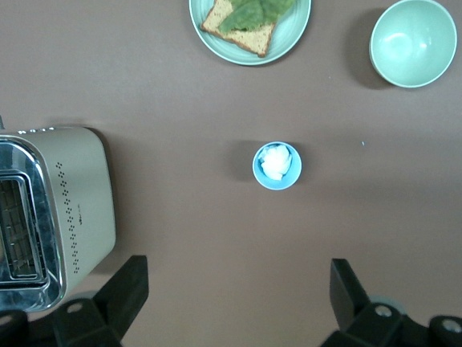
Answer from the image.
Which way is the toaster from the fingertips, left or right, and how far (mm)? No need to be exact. left by 266
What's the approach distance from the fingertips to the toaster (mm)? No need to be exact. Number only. 253
